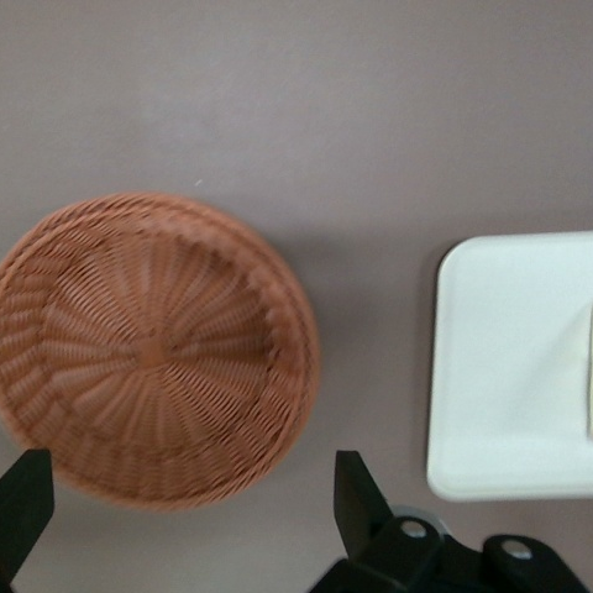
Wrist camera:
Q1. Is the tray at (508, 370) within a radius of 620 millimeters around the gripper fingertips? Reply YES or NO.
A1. YES

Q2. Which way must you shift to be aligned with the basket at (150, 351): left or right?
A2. left

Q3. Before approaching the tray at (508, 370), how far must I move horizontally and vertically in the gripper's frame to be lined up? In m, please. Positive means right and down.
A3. (0.277, 0.060)

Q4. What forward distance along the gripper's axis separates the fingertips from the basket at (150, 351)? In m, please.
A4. 0.283

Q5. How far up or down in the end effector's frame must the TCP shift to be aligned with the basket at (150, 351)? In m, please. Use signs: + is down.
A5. 0.040

